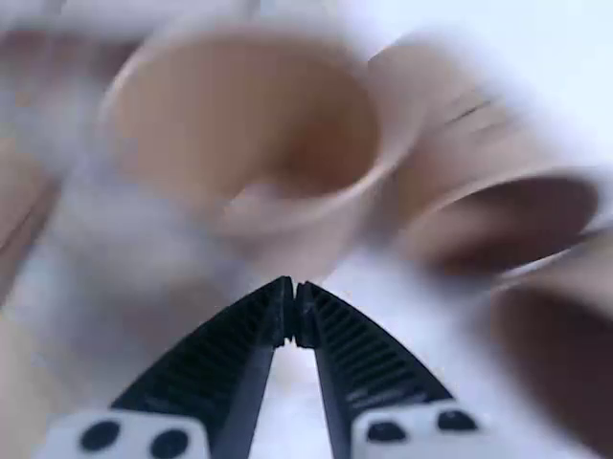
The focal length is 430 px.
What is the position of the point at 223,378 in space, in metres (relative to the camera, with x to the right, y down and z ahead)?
(-0.016, 0.033, 0.091)

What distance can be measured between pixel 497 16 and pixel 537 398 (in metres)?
0.141

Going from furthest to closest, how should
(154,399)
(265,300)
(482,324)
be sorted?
(482,324) > (265,300) > (154,399)

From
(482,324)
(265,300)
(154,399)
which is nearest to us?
(154,399)

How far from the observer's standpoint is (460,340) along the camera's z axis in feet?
0.492

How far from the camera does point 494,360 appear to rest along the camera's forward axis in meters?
0.150

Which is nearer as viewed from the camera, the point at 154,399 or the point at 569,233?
the point at 154,399

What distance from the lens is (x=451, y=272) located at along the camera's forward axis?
154mm

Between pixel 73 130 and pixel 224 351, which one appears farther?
pixel 73 130

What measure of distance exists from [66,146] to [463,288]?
0.483 feet

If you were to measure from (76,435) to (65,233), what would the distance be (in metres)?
0.092

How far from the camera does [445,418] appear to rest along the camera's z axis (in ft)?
0.254

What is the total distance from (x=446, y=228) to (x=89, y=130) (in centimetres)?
13.0

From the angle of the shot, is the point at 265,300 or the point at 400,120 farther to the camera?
the point at 400,120

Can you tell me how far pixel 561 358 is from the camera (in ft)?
0.481

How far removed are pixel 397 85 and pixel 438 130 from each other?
2.2 cm

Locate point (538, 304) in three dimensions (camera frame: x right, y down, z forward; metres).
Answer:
(0.081, 0.028, 0.150)

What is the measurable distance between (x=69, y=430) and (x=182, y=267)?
0.077 meters

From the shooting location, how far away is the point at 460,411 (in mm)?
79

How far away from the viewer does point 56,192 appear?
150 millimetres

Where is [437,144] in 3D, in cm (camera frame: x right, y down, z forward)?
(4.7, -2.7, 15.3)

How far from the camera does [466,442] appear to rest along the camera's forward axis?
0.073 m

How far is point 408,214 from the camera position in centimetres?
15.2
